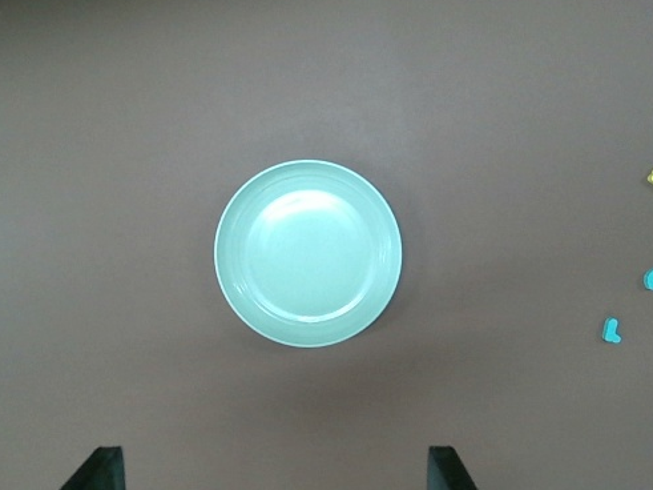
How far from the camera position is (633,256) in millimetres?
557

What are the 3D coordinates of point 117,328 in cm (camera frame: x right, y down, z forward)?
(-23.9, 9.5, 57.9)

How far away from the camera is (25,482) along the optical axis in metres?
0.595

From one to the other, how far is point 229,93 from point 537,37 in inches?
12.91

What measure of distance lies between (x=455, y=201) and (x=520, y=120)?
4.23 inches

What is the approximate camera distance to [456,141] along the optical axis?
1.820 feet

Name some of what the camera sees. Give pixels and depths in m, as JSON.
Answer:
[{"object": "green plate", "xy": [309, 252], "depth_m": 0.561}]

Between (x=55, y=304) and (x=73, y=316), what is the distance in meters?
0.026

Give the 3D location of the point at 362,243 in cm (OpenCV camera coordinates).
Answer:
(3.8, -0.2, 55.7)

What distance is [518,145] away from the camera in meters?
0.553

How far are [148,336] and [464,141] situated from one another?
1.346ft

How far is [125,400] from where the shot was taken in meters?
0.584

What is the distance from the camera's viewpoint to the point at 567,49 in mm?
545

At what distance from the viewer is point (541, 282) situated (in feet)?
1.844

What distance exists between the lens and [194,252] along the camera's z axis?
1.871 ft
